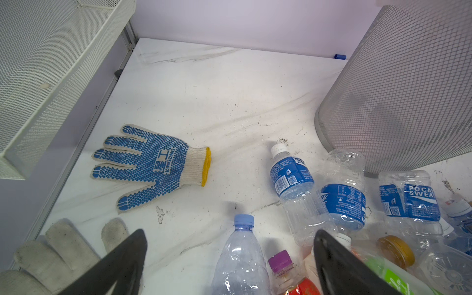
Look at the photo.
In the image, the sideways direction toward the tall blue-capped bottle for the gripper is right.
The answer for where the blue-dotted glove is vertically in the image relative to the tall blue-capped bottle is up.
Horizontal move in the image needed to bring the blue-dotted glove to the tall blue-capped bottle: right.
